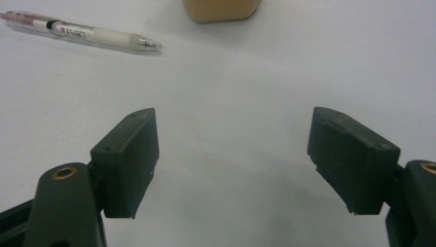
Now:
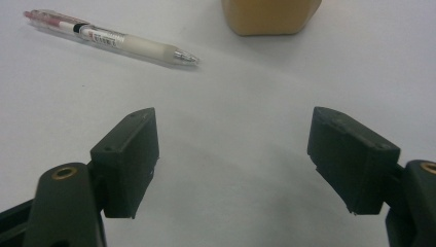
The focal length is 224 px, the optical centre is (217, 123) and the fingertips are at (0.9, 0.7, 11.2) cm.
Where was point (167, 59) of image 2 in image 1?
[133, 47]
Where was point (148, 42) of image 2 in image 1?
[115, 33]
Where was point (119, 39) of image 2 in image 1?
[89, 32]
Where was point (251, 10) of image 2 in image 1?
out of view
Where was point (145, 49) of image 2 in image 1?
[113, 39]
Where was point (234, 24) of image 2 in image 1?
[193, 13]
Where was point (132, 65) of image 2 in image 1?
[102, 54]
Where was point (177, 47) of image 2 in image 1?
[140, 35]
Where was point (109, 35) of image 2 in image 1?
[79, 29]
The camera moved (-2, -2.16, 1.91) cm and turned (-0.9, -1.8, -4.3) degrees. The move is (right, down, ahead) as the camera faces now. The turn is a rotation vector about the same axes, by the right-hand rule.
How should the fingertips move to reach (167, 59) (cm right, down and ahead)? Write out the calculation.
Same point in image 1: (133, 47)
Lens distortion: small
Corrected for the turn = (133, 47) rotated by (0.9, 1.8, 4.3) degrees = (146, 38)
Disparity in x = 146 − 167 = -21 px
Pixels from centre = 146 − 217 = -71 px
Depth = (focal length × move right − pixels from centre × move ahead) / disparity = (224 × (-2) − (-71) × 1.91) / (-21) = (-448 − (-135.61)) / (-21) = -312.39 / (-21) = 14.9 cm
Right of the camera = (x − centre x) × depth / focal length = (167 − 217) × 14.9 / 224 = -3.3 cm
Down from the camera = (y − centre y) × depth / focal length = (59 − 123) × 14.9 / 224 = -4.3 cm
Offset = (right, down, depth) − fingertips = (-3.3, -4.3, 14.9) − (0.9, 0.7, 11.2) = (-4.2, -5.0, 3.7) cm
Would closing now pinch that exact spot? no
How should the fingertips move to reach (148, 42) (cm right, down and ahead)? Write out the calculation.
Same point in image 1: (115, 33)
Lens distortion: small
Corrected for the turn = (115, 33) rotated by (0.9, 1.8, 4.3) degrees = (130, 23)
Disparity in y = 23 − 42 = -19 px
Pixels from centre = 23 − 123 = -100 px
Depth = (focal length × move down − pixels from centre × move ahead) / disparity = (224 × (-2.16) − (-100) × 1.91) / (-19) = (-483.84 − (-191)) / (-19) = -292.84 / (-19) = 15.4 cm
Right of the camera = (x − centre x) × depth / focal length = (148 − 217) × 15.4 / 224 = -4.7 cm
Down from the camera = (y − centre y) × depth / focal length = (42 − 123) × 15.4 / 224 = -5.6 cm
Offset = (right, down, depth) − fingertips = (-4.7, -5.6, 15.4) − (0.9, 0.7, 11.2) = (-5.6, -6.3, 4.2) cm
Would closing now pinch that exact spot? no
